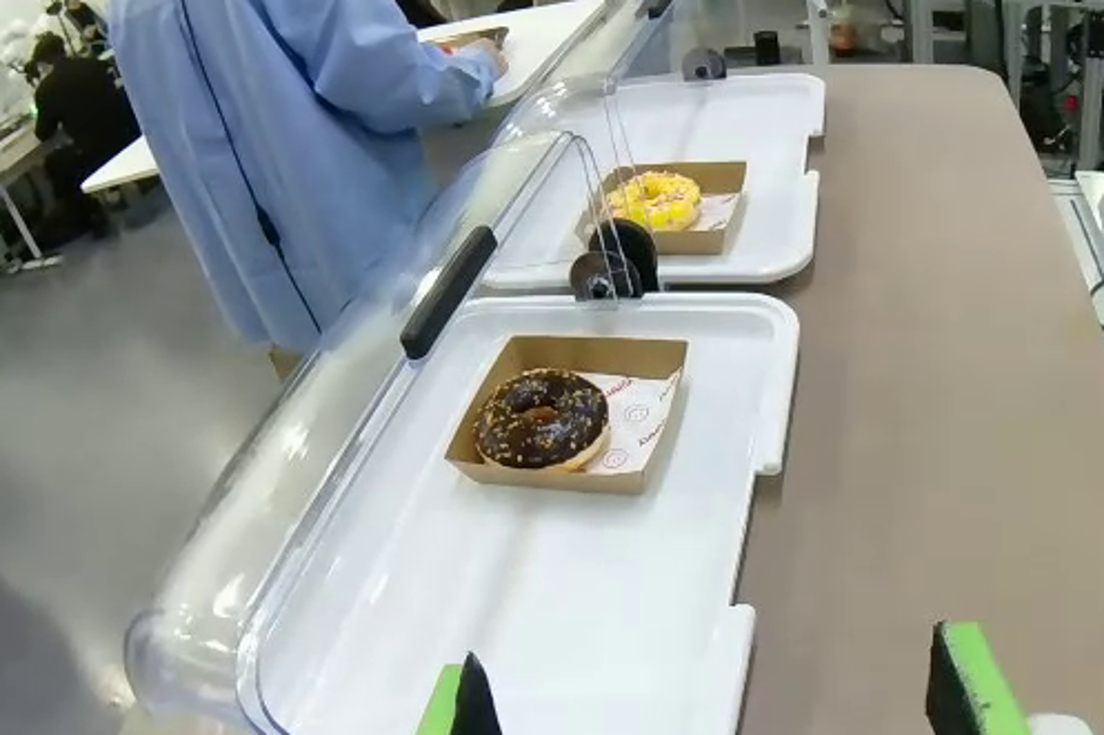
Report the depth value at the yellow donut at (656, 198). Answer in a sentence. It's about 73.0 centimetres away.
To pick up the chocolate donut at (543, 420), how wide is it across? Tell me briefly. Looks like 8.9 centimetres.
